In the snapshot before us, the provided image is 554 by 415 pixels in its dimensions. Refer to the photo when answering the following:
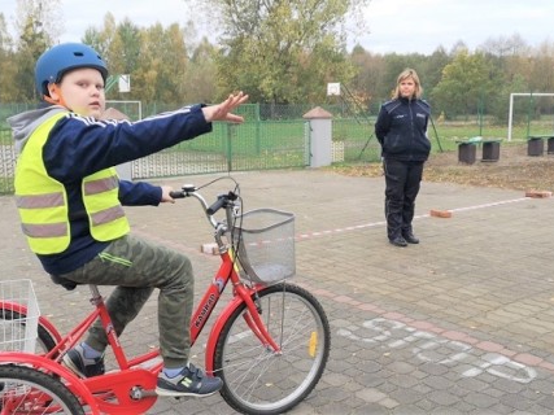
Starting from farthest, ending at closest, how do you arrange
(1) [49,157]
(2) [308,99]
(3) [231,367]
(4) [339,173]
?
(2) [308,99]
(4) [339,173]
(3) [231,367]
(1) [49,157]

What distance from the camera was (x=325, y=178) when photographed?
14.0 meters

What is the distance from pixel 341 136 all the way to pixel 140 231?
9571 mm

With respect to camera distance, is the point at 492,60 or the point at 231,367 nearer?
the point at 231,367

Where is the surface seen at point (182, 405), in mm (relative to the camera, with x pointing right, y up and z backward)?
(-512, -1070, -3498)

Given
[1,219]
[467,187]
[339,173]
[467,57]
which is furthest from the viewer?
[467,57]

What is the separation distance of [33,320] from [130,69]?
192 feet

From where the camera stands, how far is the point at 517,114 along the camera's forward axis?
31.8 meters

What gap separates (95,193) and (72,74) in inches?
19.3

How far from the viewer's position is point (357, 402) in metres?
3.51

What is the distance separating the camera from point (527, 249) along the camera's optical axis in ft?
22.9

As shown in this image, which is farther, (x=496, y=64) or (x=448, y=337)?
(x=496, y=64)

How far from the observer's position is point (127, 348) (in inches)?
168

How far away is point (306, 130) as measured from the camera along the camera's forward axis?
625 inches

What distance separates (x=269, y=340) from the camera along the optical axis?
11.1 ft

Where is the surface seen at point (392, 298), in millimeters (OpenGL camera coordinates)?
(949, -751, -5302)

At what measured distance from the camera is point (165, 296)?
2867mm

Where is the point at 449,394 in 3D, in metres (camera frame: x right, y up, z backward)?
(0.96, -1.05, -3.60)

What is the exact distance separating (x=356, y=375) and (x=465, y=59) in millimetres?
44657

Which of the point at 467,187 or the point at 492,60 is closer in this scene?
the point at 467,187

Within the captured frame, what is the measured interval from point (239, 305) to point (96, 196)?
0.92 m

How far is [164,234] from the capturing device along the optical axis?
319 inches

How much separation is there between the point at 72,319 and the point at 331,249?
3084mm
